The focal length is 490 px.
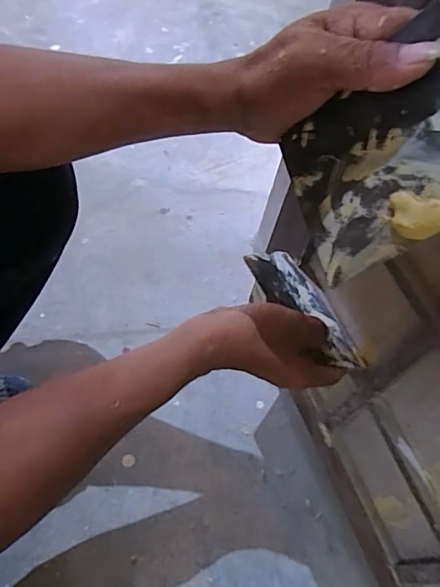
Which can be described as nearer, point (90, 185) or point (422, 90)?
point (422, 90)

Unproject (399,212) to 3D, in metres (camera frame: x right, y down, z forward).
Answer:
(0.095, -0.046, 0.258)

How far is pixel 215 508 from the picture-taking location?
618 millimetres

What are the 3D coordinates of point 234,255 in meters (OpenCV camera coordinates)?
(0.022, -0.072, 0.787)

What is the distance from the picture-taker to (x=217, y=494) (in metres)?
0.626

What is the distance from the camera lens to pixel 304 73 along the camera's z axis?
0.765ft

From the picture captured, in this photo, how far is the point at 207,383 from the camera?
690 mm

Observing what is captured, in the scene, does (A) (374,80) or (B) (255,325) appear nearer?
(A) (374,80)

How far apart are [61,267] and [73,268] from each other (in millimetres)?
18

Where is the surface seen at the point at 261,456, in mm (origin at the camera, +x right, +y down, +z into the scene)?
(52, 198, 652)

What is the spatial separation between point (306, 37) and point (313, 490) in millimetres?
551

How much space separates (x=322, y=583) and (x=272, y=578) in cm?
5.8

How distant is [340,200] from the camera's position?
28.3cm

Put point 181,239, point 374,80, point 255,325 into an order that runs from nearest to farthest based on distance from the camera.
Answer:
point 374,80 < point 255,325 < point 181,239

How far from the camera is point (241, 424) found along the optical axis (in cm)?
66.9

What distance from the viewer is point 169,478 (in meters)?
0.626

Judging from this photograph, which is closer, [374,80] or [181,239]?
[374,80]

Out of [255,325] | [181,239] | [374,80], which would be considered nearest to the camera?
[374,80]

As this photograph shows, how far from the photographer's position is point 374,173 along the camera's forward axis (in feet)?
0.867

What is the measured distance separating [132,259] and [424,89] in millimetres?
587

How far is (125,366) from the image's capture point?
1.263 ft

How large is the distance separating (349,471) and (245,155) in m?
0.567

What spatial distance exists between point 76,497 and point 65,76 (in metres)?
0.490
